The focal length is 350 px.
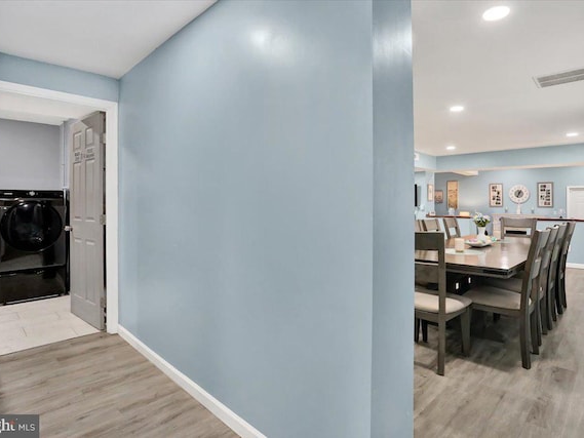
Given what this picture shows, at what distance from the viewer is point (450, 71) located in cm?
324

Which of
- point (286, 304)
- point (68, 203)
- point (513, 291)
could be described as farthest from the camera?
point (68, 203)

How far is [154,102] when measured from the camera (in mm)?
2788

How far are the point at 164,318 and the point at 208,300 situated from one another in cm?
72

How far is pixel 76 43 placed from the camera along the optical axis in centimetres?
266

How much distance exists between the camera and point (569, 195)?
924cm

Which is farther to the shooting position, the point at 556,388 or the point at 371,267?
the point at 556,388

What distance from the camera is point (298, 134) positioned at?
158 cm

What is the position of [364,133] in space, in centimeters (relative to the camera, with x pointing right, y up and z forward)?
(27, 32, 132)

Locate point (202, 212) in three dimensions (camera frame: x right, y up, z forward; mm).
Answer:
(-563, 39, 2223)

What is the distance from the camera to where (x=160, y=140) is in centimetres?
270

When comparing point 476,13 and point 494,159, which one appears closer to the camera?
point 476,13

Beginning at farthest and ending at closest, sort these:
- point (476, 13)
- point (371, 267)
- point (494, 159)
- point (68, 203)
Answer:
point (494, 159) > point (68, 203) > point (476, 13) > point (371, 267)

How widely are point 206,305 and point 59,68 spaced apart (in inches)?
101

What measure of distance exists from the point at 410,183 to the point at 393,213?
0.21 meters

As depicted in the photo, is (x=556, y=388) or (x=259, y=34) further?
(x=556, y=388)

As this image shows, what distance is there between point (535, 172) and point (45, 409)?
11637 mm

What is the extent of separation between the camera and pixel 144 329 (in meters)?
2.98

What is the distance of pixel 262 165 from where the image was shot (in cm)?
177

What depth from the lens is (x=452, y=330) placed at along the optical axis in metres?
3.44

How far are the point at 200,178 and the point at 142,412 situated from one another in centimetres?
148

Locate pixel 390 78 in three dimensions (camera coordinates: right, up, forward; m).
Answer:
(0.39, 0.56, 1.39)

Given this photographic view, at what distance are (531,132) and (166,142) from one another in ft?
19.4
